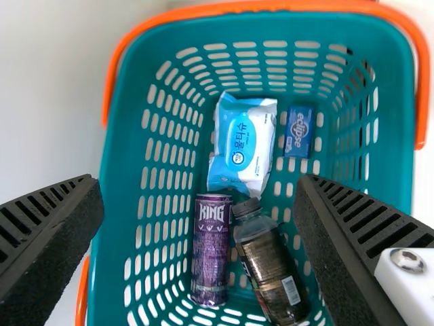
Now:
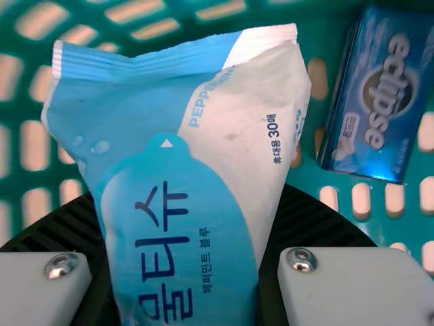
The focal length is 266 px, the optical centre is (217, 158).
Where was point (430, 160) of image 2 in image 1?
[319, 152]
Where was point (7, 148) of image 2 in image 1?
[184, 111]
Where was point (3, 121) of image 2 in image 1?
[185, 103]
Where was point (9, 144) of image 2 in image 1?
[184, 110]
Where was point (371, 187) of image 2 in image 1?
[296, 159]
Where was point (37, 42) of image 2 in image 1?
[200, 85]
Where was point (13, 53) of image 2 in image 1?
[194, 87]
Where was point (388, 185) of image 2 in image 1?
[303, 159]
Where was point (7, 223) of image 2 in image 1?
[179, 131]
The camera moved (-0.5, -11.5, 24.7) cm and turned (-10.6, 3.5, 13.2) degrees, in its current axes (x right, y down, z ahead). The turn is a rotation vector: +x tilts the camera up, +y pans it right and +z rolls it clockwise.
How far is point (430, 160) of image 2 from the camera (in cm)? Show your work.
Match in image 1: (319, 152)
Lens distortion: small
With the camera's turn undone = (319, 152) rotated by (10.6, -3.5, -13.2) degrees = (294, 81)
Shift in x = 294 − 430 = -136 px
Pixels from centre = 294 − 217 = 77 px
Depth = (focal length × move right − pixels from centre × move ahead) / shift = (266 × (-0.5) − 77 × 24.7) / (-136) = (-133 − 1901.9) / (-136) = -2034.9 / (-136) = 15.0 cm
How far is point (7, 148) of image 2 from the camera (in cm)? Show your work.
Match in image 1: (184, 111)
Lens distortion: small
With the camera's turn undone = (184, 111) rotated by (10.6, -3.5, -13.2) degrees = (149, 69)
Shift in x = 149 − 7 = 142 px
Pixels from centre = 149 − 217 = -68 px
Depth = (focal length × move right − pixels from centre × move ahead) / shift = (266 × (-0.5) − (-68) × 24.7) / 142 = (-133 − (-1679.6)) / 142 = 1546.6 / 142 = 10.9 cm
